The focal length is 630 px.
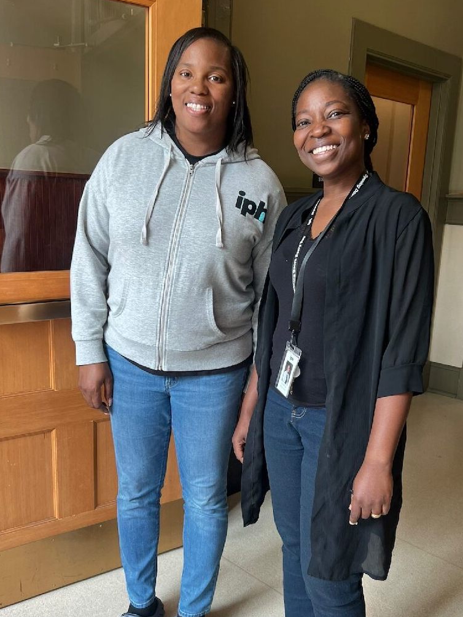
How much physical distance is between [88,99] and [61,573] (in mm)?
1478

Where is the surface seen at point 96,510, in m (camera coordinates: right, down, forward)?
(-0.44, 0.66, 2.04)

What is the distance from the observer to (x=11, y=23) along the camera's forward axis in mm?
1750

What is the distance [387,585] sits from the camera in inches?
81.5

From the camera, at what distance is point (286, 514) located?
1.41 meters

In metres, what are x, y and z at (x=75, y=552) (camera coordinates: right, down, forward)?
(-0.50, 0.79, 2.02)

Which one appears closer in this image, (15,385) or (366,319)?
(366,319)

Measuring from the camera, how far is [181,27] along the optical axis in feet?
6.30

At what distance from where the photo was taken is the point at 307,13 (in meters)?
2.84

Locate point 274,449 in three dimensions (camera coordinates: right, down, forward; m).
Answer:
(0.10, 0.31, 1.38)

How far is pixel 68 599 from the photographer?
6.40 feet

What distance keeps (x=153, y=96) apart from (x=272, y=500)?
1.24m

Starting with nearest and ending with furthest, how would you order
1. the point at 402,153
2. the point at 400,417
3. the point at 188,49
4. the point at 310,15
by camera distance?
the point at 400,417 → the point at 188,49 → the point at 310,15 → the point at 402,153

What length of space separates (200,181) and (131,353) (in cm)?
45

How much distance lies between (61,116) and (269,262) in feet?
2.61

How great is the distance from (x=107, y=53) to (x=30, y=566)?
1581 mm

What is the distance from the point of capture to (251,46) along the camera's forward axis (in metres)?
2.61

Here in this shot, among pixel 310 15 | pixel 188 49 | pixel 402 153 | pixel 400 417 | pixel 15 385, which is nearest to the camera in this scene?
pixel 400 417

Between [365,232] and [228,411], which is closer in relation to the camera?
[365,232]

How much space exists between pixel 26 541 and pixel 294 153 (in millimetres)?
1928

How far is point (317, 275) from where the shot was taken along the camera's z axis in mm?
1237

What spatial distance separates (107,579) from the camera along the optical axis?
6.75 feet

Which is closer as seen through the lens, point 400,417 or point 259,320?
point 400,417
